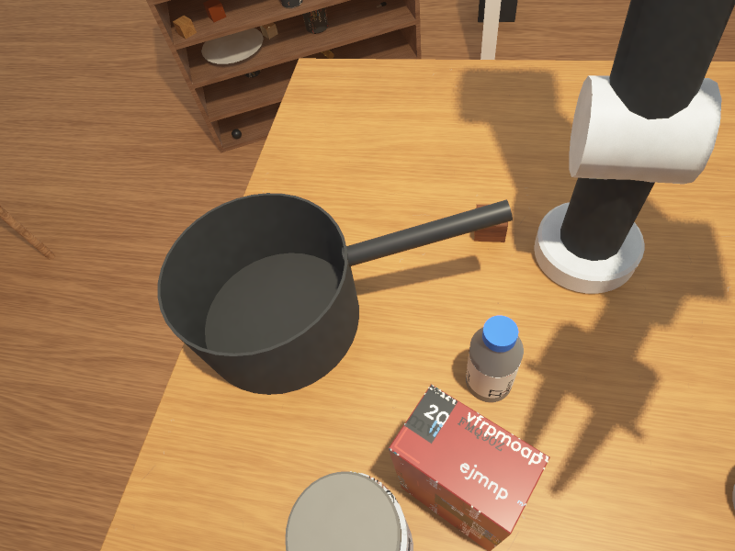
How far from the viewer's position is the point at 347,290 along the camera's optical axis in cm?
51.5

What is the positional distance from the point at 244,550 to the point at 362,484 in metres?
0.20

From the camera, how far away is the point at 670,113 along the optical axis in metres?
0.40

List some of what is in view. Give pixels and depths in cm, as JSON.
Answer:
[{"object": "pot", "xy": [279, 286], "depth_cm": 63.4}, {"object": "box", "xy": [466, 467], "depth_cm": 34.7}, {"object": "bottle", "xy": [493, 359], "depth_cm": 45.0}]

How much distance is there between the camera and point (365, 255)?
51.0cm

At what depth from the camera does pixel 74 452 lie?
1.44m

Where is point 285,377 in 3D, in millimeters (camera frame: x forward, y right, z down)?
(524, -86, 107)

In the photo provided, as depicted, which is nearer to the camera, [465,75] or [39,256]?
[465,75]

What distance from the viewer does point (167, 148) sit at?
2103 mm

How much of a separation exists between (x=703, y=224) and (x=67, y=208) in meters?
2.11

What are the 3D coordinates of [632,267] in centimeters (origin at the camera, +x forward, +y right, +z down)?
(55.7, 29.5, -0.9)

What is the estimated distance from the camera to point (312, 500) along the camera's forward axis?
35.9 cm

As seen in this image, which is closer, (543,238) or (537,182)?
(543,238)

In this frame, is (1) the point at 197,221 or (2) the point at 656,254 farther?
(2) the point at 656,254

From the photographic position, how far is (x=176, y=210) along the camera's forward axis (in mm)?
1903

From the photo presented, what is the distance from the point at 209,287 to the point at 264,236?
9.2 centimetres

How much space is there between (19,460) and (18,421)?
0.413ft

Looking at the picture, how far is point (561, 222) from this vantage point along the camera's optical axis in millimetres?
598
